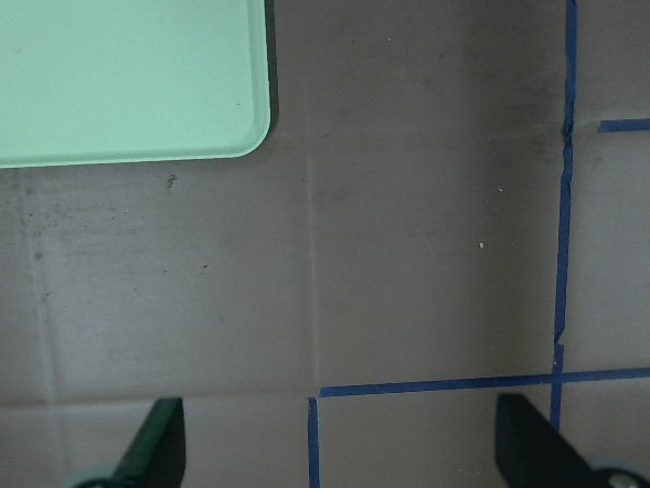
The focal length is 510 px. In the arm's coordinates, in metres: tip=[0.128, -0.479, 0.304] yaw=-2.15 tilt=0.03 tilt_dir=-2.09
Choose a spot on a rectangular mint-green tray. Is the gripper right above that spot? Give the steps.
Rectangular mint-green tray: pixel (82, 60)
Spot straight below the gripper: (304, 254)
Gap right in the image ≈ -0.182 m
Gap up in the image ≈ 0.171 m
Image right, in the arm's axes = (cos(yaw), sin(yaw)) = (cos(-2.15), sin(-2.15)) = (-0.547, -0.837)
Image up, in the arm's axes = (-sin(yaw), cos(yaw)) = (0.837, -0.547)
Move = gap right × image right + gap up × image up = -0.182 × (-0.547, -0.837) + 0.171 × (0.837, -0.547) = (0.243, 0.059) m
Target = tip + move = (0.128, -0.479) + (0.243, 0.059) = (0.371, -0.420) m
Distance to move = √(0.243² + 0.059²) = 0.250 m
Lined up (within 0.02 m)? 0.250 ≥ 0.02, so no
